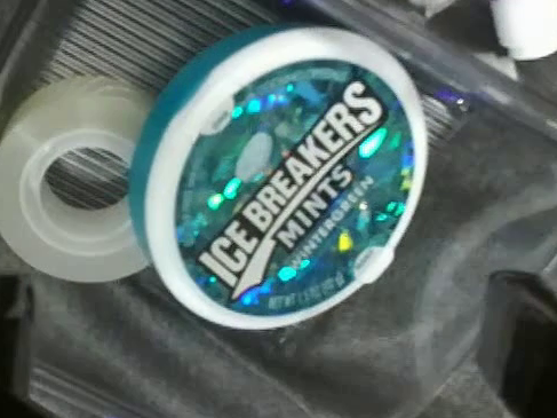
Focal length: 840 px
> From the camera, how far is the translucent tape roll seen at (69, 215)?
Roughly 0.244 metres from the viewpoint.
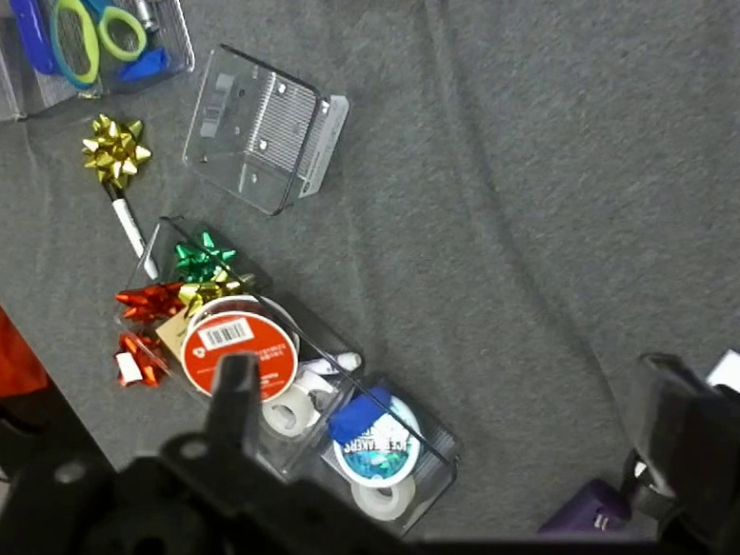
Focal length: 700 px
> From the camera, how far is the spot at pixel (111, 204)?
Roughly 0.709 metres from the viewpoint.
